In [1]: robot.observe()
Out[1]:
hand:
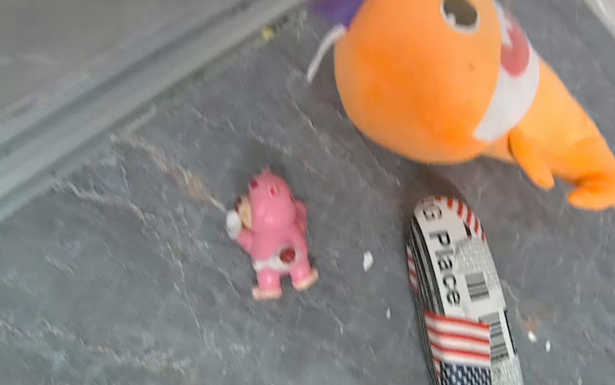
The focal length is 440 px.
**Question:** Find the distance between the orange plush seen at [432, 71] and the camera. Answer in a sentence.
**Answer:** The depth of the orange plush seen at [432, 71] is 8.6 in.

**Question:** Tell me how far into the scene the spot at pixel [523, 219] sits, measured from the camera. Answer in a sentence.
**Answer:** From the viewpoint of this photo, the spot at pixel [523, 219] is 12.3 in away.

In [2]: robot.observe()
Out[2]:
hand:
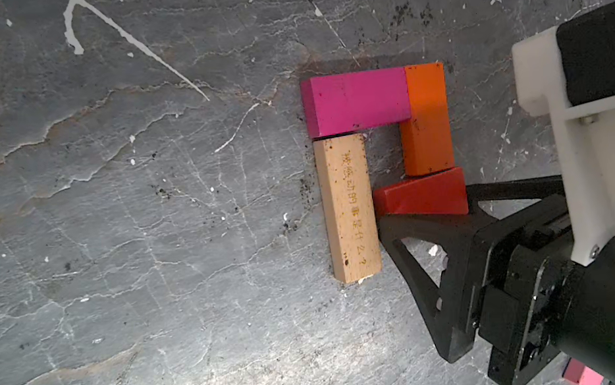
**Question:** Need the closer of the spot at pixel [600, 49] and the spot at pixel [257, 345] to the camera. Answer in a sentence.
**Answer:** In the depth comparison of the spot at pixel [600, 49] and the spot at pixel [257, 345], the closer one is the spot at pixel [600, 49].

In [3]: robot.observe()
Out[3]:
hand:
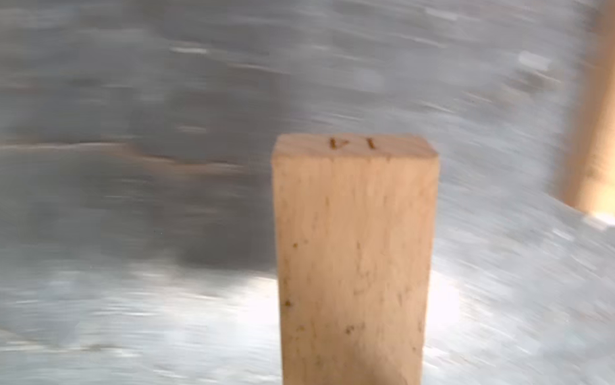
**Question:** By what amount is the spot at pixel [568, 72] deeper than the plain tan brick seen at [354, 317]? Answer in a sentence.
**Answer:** The range offset of the spot at pixel [568, 72] beyond the plain tan brick seen at [354, 317] is 2.4 in.

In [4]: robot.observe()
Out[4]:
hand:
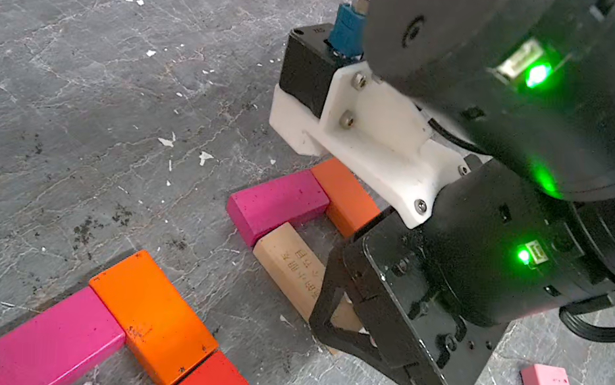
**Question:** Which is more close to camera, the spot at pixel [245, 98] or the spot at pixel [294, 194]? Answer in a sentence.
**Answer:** Of the spot at pixel [245, 98] and the spot at pixel [294, 194], the shallower in depth is the spot at pixel [294, 194].

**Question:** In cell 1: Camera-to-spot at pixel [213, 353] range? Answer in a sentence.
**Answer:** The camera is separated from the spot at pixel [213, 353] by 9.7 in.

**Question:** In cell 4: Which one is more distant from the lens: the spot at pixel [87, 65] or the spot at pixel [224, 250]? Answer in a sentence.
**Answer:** Of the pair the spot at pixel [87, 65] and the spot at pixel [224, 250], the one farther out is the spot at pixel [87, 65].

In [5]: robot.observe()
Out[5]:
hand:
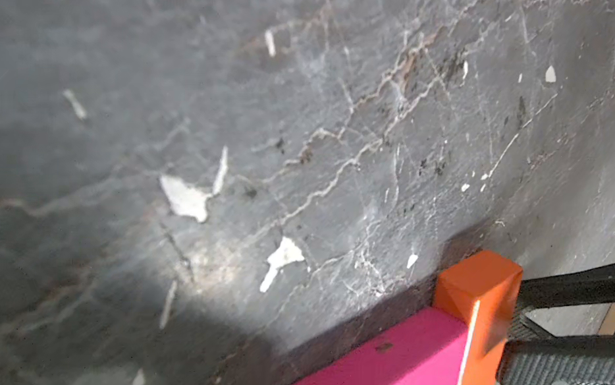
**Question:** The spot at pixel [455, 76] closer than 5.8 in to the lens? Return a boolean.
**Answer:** true

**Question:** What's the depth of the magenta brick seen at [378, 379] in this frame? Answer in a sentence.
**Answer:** In camera coordinates, the magenta brick seen at [378, 379] has a depth of 4.0 in.

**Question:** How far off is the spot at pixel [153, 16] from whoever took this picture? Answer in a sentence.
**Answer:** From the lens, the spot at pixel [153, 16] is about 2.2 in away.

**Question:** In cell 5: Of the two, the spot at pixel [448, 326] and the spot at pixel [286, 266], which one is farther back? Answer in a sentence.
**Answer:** As for the spot at pixel [448, 326] and the spot at pixel [286, 266], the farther away is the spot at pixel [448, 326].

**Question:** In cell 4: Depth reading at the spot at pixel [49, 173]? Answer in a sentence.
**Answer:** From the lens, the spot at pixel [49, 173] is about 9.7 in away.

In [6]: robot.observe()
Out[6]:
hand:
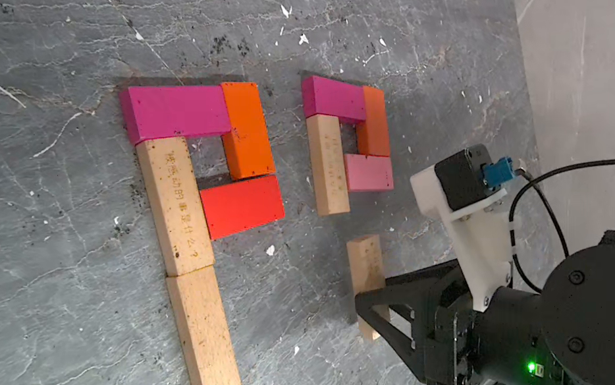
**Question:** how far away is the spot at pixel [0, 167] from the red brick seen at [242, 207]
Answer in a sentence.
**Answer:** The direct distance between the red brick seen at [242, 207] and the spot at pixel [0, 167] works out to 4.9 in.

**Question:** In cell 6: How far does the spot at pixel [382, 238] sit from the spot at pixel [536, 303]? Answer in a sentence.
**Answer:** A string stretched from the spot at pixel [536, 303] to the spot at pixel [382, 238] would measure 6.7 in.

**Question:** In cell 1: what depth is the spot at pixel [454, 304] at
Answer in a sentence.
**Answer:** The spot at pixel [454, 304] appears at a camera distance of 9.5 in.

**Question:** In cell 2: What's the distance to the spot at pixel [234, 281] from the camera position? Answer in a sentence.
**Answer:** The photo places the spot at pixel [234, 281] at a depth of 9.1 in.

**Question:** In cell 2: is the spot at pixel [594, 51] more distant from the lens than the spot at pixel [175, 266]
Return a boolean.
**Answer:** false

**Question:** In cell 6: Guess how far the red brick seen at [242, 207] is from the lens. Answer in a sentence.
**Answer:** The range from the camera to the red brick seen at [242, 207] is 11.4 in.

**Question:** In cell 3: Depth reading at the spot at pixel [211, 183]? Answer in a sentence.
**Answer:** The depth of the spot at pixel [211, 183] is 5.0 in.

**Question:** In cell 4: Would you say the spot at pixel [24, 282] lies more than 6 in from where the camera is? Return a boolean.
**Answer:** true

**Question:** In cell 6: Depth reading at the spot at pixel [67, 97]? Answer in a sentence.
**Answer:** Relative to the camera, the spot at pixel [67, 97] sits at a depth of 9.8 in.

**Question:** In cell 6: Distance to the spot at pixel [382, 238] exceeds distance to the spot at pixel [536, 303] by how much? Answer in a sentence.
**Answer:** Behind the spot at pixel [536, 303], at a greater camera distance, sits the spot at pixel [382, 238], by 6.2 in.

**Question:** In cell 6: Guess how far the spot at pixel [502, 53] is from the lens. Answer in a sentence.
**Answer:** In camera coordinates, the spot at pixel [502, 53] has a depth of 25.4 in.

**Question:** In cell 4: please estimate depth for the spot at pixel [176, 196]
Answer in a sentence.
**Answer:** The photo places the spot at pixel [176, 196] at a depth of 10.5 in.

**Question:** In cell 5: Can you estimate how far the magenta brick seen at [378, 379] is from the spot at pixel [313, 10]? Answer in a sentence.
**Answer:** The estimated distance from the magenta brick seen at [378, 379] to the spot at pixel [313, 10] is 3.0 in.

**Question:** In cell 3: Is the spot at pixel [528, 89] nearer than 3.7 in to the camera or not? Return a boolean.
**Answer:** false

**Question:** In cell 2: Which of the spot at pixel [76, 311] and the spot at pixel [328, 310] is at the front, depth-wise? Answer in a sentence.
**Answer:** Of the spot at pixel [76, 311] and the spot at pixel [328, 310], the camera is closer to the spot at pixel [76, 311].

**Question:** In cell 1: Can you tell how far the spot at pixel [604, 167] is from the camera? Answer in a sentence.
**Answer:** Along the camera's viewing axis, the spot at pixel [604, 167] is 11.0 in out.

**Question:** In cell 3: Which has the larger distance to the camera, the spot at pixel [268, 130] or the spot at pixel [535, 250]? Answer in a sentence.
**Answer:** Looking at the spot at pixel [268, 130] and the spot at pixel [535, 250], the one further back is the spot at pixel [535, 250].

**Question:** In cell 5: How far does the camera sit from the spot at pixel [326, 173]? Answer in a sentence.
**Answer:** The spot at pixel [326, 173] sits 3.2 in from the camera.

